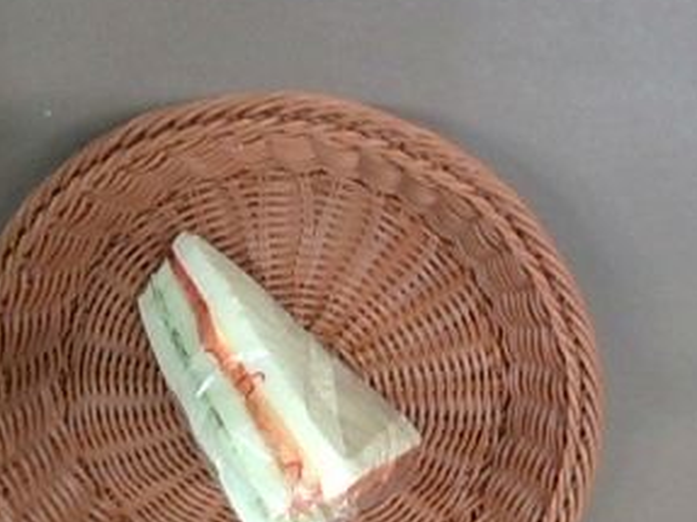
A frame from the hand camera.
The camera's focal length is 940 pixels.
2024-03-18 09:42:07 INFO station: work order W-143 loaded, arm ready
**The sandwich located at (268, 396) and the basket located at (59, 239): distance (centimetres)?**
12.2 cm

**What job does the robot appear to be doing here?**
It seems to be picking up or placing a wrapped item in a round woven container.

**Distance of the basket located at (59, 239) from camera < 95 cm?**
Yes

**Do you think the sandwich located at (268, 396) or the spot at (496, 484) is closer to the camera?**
The sandwich located at (268, 396)

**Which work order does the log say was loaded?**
W-143

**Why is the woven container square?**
It isn't square; it's round.

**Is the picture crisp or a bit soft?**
A bit soft and blurry.

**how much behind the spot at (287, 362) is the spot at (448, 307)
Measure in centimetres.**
6.4 cm

